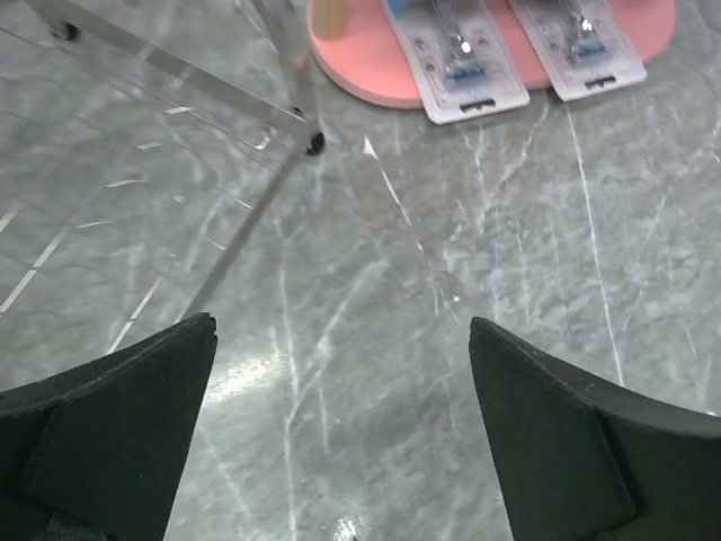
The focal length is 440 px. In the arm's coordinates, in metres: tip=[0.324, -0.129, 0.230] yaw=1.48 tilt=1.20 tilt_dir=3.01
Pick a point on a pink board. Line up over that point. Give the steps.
Pink board: pixel (366, 64)
Where the gripper would land: (324, 378)
Gap right in the image ≈ 0.028 m
Gap up in the image ≈ 0.280 m
Image right, in the arm's axes = (cos(yaw), sin(yaw)) = (cos(1.48), sin(1.48)) = (0.091, 0.996)
Image up, in the arm's axes = (-sin(yaw), cos(yaw)) = (-0.996, 0.091)
Move = gap right * image right + gap up * image up = 0.028 * (0.091, 0.996) + 0.280 * (-0.996, 0.091) = (-0.276, 0.053) m
Goal = tip + move = (0.324, -0.129) + (-0.276, 0.053) = (0.048, -0.076) m
Distance to move = sqrt((-0.276)^2 + 0.053^2) = 0.281 m
Lined up before moving (within 0.02 m)? 0.281 >= 0.02, so no
